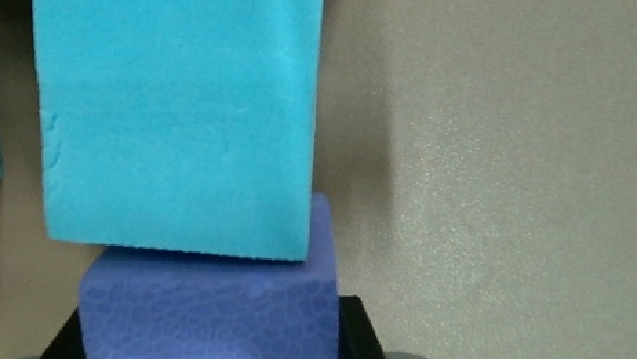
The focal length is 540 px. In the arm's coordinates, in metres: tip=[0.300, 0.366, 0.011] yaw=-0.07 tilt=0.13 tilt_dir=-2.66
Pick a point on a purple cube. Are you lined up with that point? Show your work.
Purple cube: pixel (211, 341)
Where the gripper would land: (221, 315)
Gap right in the picture ≈ 0.004 m
Gap up in the picture ≈ 0.016 m, ignoring height (the point only appears below the landing spot because of the viewpoint)
Picture right, in the arm's axes = (cos(yaw), sin(yaw)) = (cos(-0.07), sin(-0.07)) = (0.998, -0.070)
Picture up, in the arm's axes = (-sin(yaw), cos(yaw)) = (0.070, 0.998)
Move = gap right × picture right + gap up × picture up = 0.004 × (0.998, -0.070) + 0.016 × (0.070, 0.998) = (0.005, 0.016) m
New position = tip + move = (0.300, 0.366) + (0.005, 0.016) = (0.305, 0.382) m
Length of the move = √(0.005² + 0.016²) = 0.017 m
Lined up (within 0.02 m)? 0.017 < 0.02, so yes
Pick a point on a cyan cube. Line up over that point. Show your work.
Cyan cube: pixel (179, 111)
Where the gripper would land: (221, 315)
Gap right in the picture ≈ 0.001 m
Gap up in the picture ≈ 0.071 m
Picture right, in the arm's axes = (cos(yaw), sin(yaw)) = (cos(-0.07), sin(-0.07)) = (0.998, -0.070)
Picture up, in the arm's axes = (-sin(yaw), cos(yaw)) = (0.070, 0.998)
Move = gap right × picture right + gap up × picture up = 0.001 × (0.998, -0.070) + 0.071 × (0.070, 0.998) = (0.006, 0.071) m
New position = tip + move = (0.300, 0.366) + (0.006, 0.071) = (0.306, 0.437) m
Length of the move = √(0.006² + 0.071²) = 0.071 m
Lined up already (within 0.02 m)? 0.071 ≥ 0.02, so no
